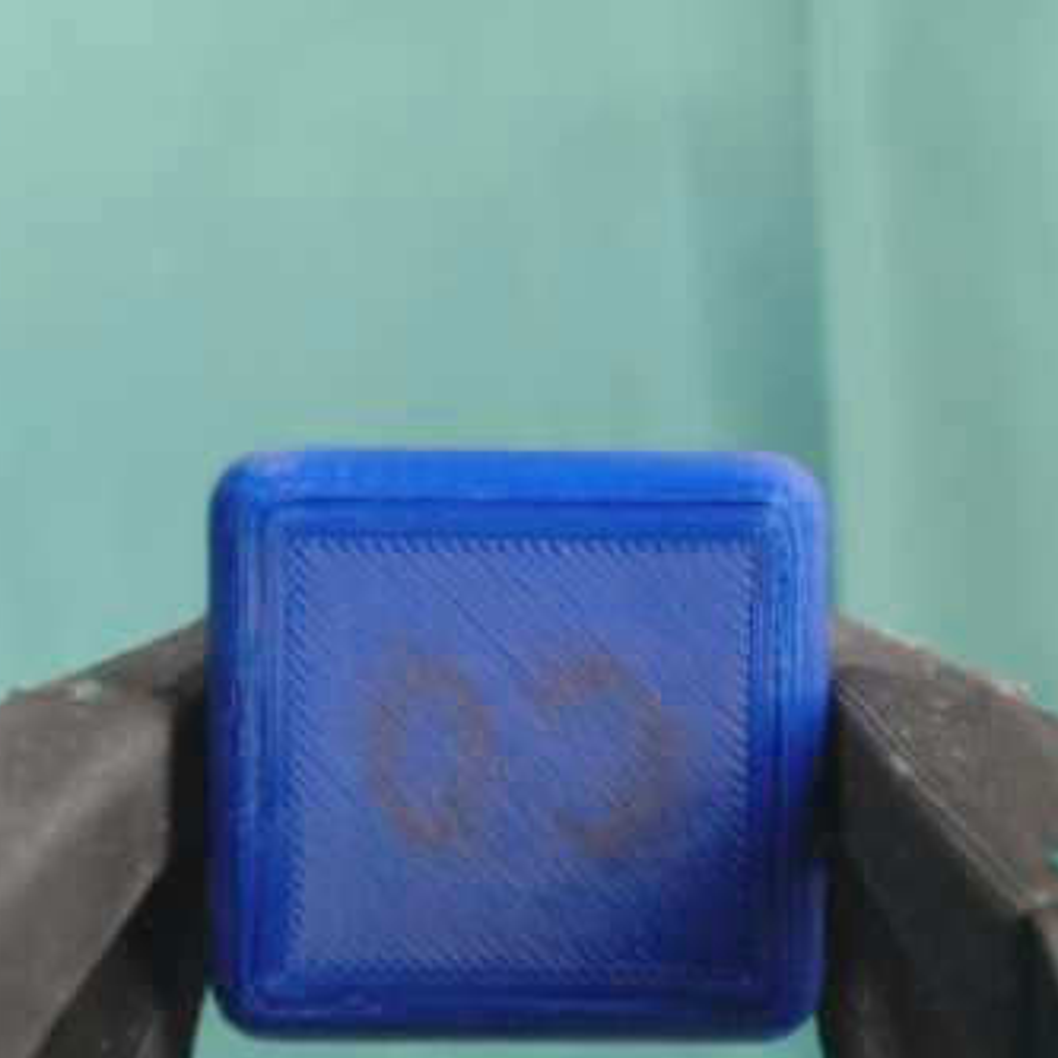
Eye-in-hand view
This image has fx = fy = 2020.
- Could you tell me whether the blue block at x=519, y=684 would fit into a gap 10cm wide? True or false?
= True.
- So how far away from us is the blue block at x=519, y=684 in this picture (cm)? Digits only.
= 13.9
